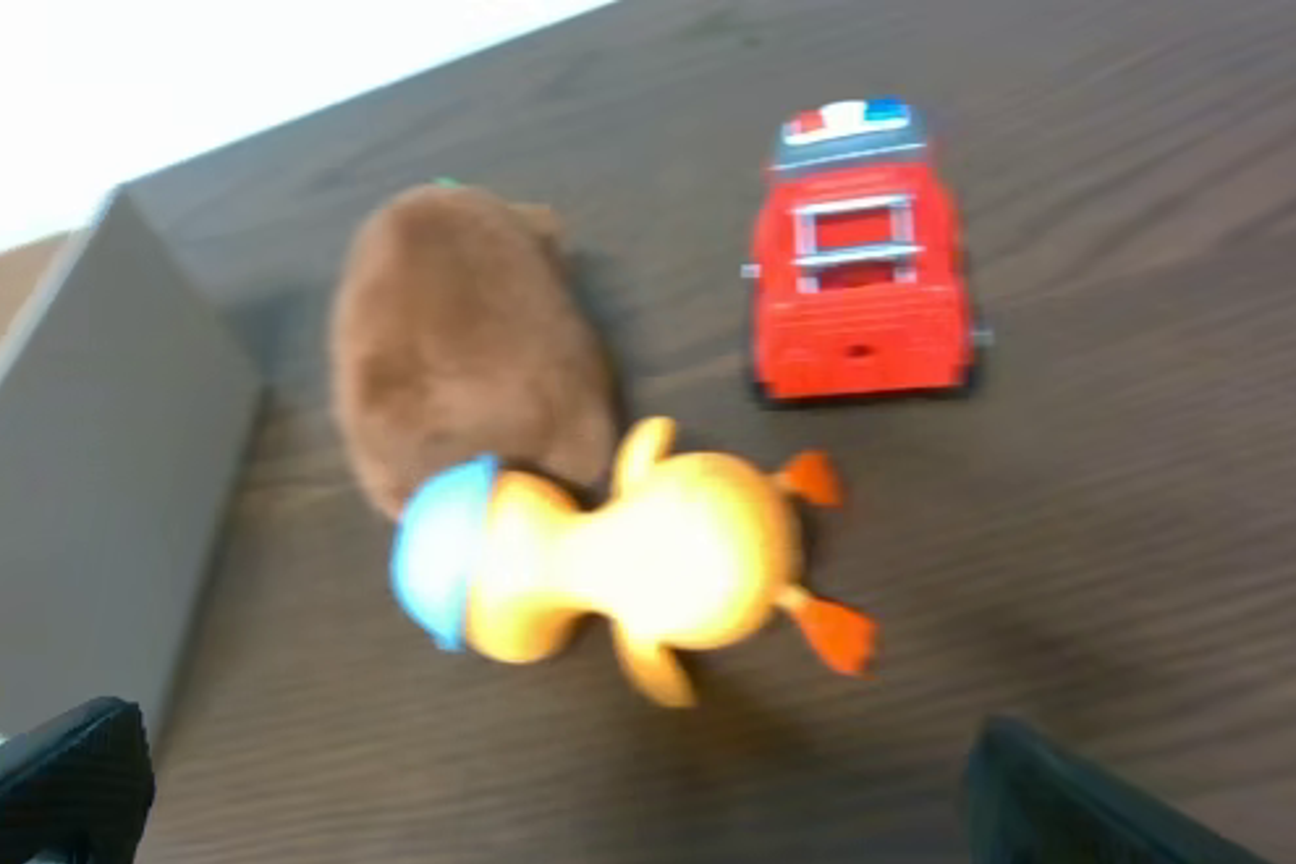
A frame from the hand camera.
the red truck at 867,331 est. width = 5.5cm
d(the brown plush at 464,352, the red truck at 867,331) = 11.1cm
physical length of the red truck at 867,331 = 8.2cm
camera depth of the brown plush at 464,352 = 24.1cm
